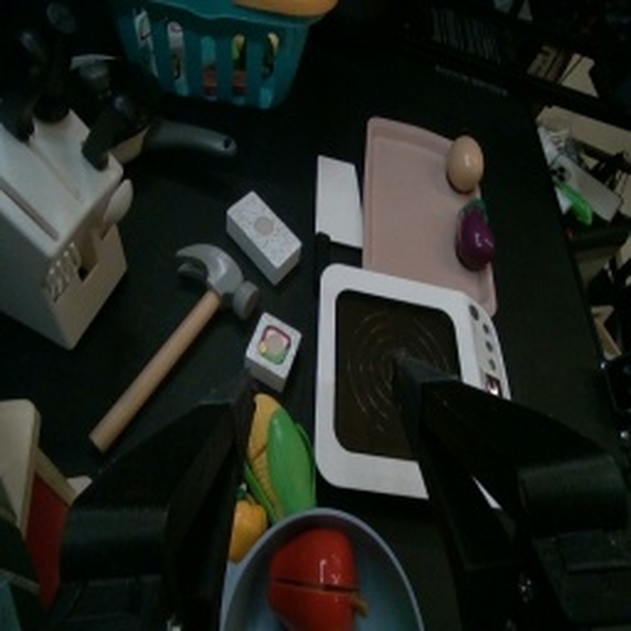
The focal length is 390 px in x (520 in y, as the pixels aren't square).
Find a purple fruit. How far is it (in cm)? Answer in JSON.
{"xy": [476, 237], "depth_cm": 40.9}
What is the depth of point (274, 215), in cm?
37.6
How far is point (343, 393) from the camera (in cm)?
30.3
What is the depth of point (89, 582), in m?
0.069
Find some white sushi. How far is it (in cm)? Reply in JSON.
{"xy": [264, 235], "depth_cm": 36.4}
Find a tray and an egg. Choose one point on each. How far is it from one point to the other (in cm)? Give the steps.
Tray: at (395, 173), depth ≈ 46.8 cm
Egg: at (464, 163), depth ≈ 45.8 cm
Offset in the image plane ≈ 8.1 cm
Depth offset = 46.8 - 45.8 = 1.0 cm
Total distance = sqrt(offset in the image plane^2 + depth offset^2) = sqrt(8.1^2 + 1.0^2) = 8.2 cm
